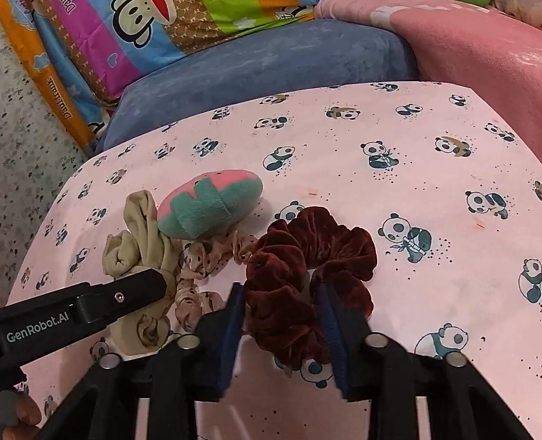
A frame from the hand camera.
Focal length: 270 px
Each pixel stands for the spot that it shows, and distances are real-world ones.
**Question:** How far is the point at (146, 342) away from the point at (449, 203)? Round it.
**Answer:** about 0.22 m

**Question:** Which of the point at (449, 203) and the point at (207, 48) is at the greater distance from the camera?
**Answer:** the point at (207, 48)

**Question:** Looking at this photo, is the point at (146, 342) farther from the camera than the point at (434, 397)? Yes or no?
**Answer:** yes

**Question:** Between the point at (320, 318) and the point at (398, 149), how much farther out is the latter? Round it.
**Answer:** about 0.10 m

**Question:** What's the depth of the point at (486, 251) in this frame? Round it.
**Answer:** about 0.13 m

**Question:** how far is it the point at (320, 318) to the point at (434, 397)
Round it.
**Answer:** about 0.05 m

**Question:** How far is the point at (398, 149) away from the point at (207, 48)? Round it.
**Answer:** about 0.76 m

